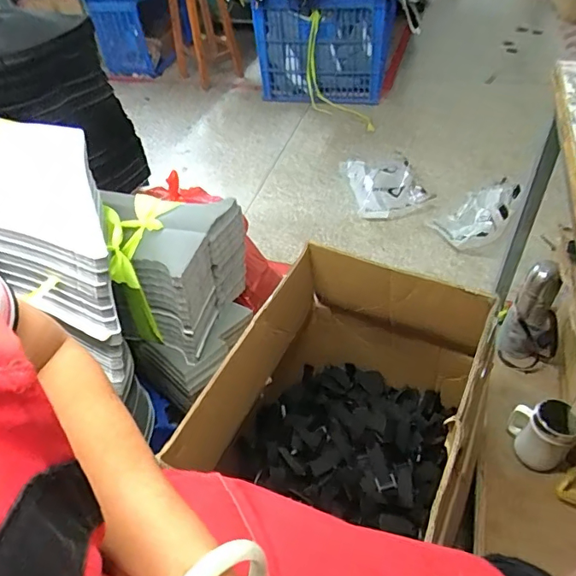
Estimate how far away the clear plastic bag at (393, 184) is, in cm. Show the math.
Endpoints: (353, 196), (435, 196)
Physical size ≈ 30.9 cm
Apparent size = 435 - 353 = 82 px
Focal length ≈ 480 px
Distance = focal length × physical size / apparent size = 480 × 30.9 / 82 = 180.9 cm
